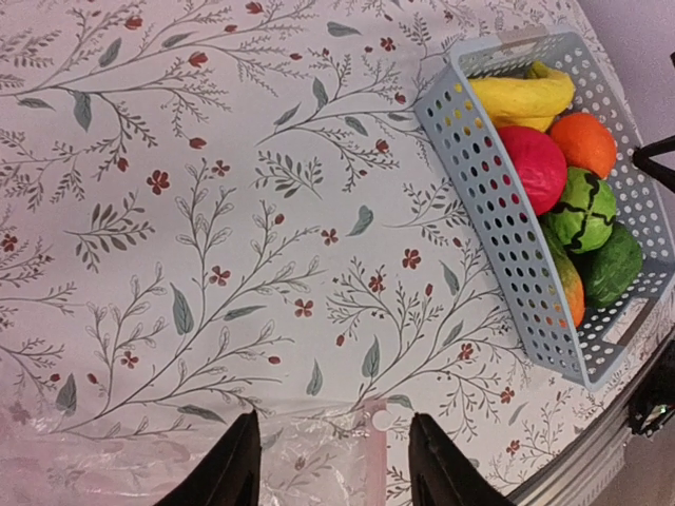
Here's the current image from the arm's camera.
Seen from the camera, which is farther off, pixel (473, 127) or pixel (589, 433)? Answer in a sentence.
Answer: Seen from the camera, of pixel (473, 127) and pixel (589, 433) the further one is pixel (589, 433).
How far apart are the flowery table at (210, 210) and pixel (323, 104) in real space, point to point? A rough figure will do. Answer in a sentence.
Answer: The real-world distance between the flowery table at (210, 210) and pixel (323, 104) is approximately 121 millimeters.
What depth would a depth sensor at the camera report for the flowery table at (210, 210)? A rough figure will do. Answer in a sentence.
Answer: The distance between the camera and the flowery table at (210, 210) comes out to 237 millimeters.
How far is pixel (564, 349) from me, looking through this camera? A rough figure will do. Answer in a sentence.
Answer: The range from the camera to pixel (564, 349) is 231 millimeters.
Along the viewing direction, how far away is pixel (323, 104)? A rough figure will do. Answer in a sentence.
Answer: The depth at pixel (323, 104) is 270 millimeters.
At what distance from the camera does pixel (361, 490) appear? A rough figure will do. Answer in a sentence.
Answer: The distance from the camera to pixel (361, 490) is 245 millimeters.
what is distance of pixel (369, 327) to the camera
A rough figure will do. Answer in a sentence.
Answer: Pixel (369, 327) sits 262 millimeters from the camera.
